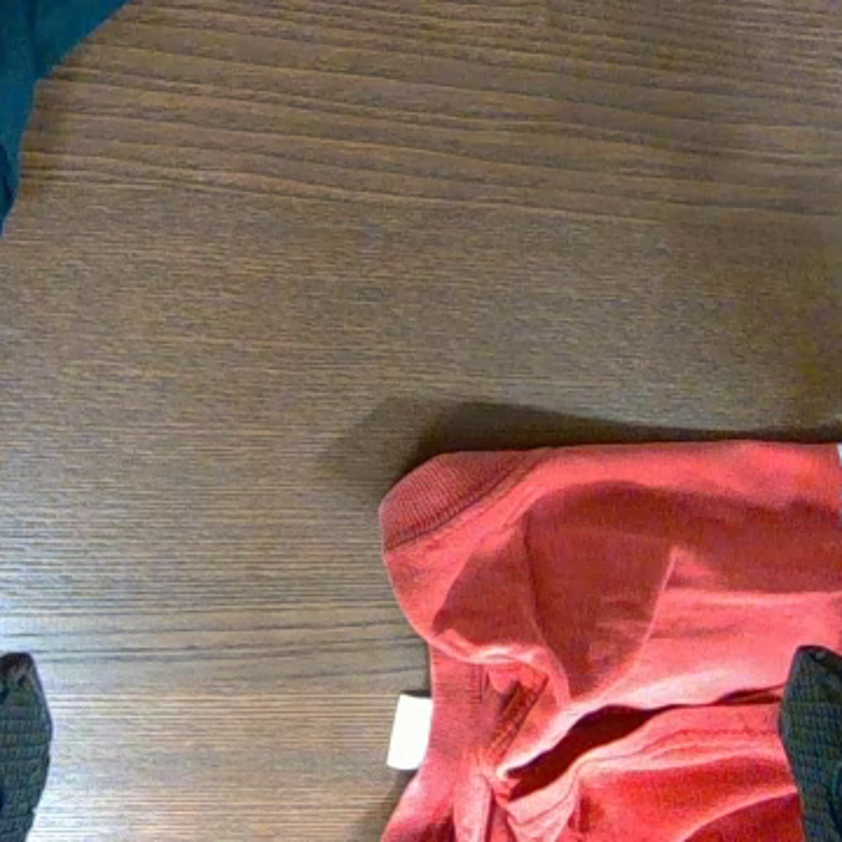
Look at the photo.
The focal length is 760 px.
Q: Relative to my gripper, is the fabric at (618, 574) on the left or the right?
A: right
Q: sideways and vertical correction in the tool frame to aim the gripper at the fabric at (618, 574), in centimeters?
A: right: 6.3 cm and down: 7.7 cm
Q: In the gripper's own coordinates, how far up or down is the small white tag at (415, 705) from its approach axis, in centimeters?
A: down: 14.9 cm
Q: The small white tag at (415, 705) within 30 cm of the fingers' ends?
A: yes
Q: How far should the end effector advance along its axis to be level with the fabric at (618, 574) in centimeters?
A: 12.5 cm
